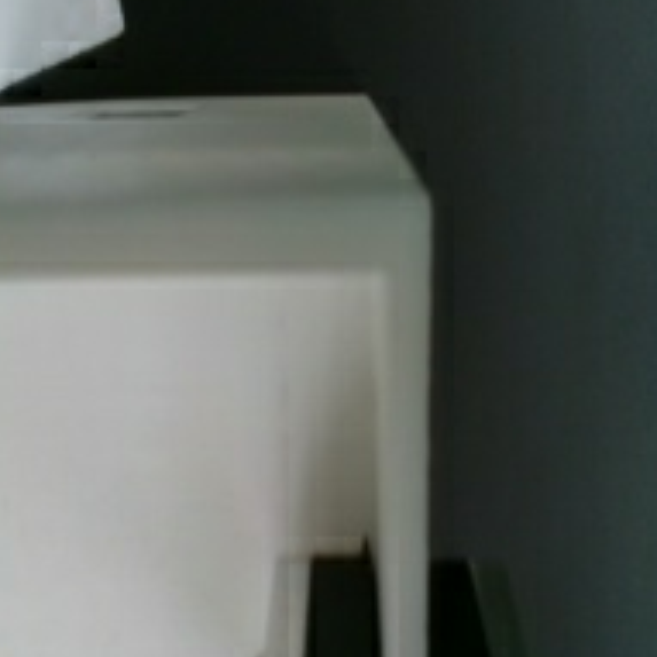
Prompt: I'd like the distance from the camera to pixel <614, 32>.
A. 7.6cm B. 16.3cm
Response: B.

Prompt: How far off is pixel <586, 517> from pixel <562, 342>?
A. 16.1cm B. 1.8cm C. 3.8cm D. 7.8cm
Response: C.

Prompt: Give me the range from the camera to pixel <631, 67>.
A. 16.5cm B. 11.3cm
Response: A.

